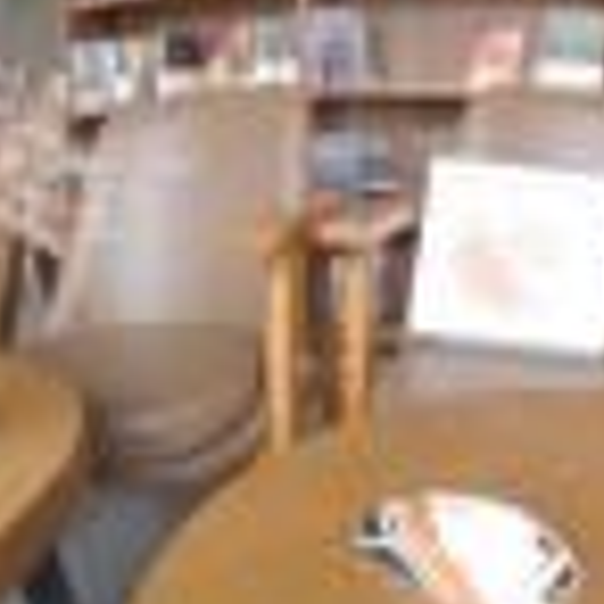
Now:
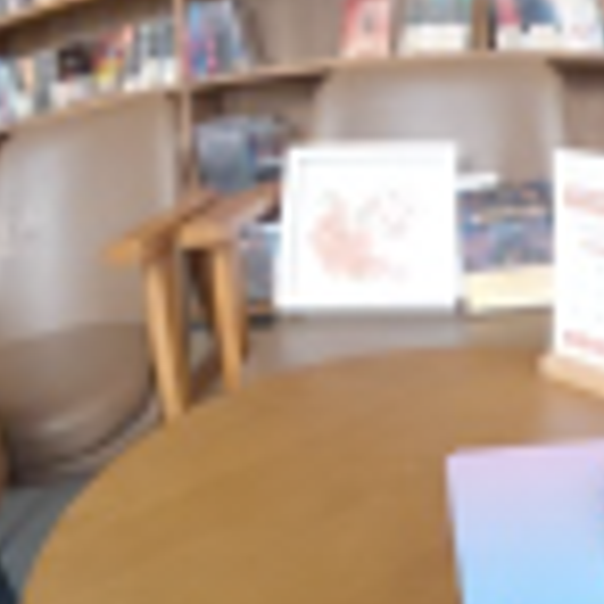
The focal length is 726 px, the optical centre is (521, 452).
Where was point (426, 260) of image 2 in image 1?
[574, 299]
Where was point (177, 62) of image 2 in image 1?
[296, 65]
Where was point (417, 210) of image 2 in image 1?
[568, 245]
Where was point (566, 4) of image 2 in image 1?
out of view
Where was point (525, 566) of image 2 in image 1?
out of view
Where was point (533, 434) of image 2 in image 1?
out of view
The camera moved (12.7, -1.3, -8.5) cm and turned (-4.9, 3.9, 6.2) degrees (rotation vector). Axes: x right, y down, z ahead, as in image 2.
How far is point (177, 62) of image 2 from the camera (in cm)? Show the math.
In image 1: (296, 65)
Lens distortion: too large to triangulate
Depth ≈ 166.1 cm
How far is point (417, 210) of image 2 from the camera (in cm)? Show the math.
In image 1: (568, 245)
Lens distortion: too large to triangulate
Depth ≈ 109.7 cm
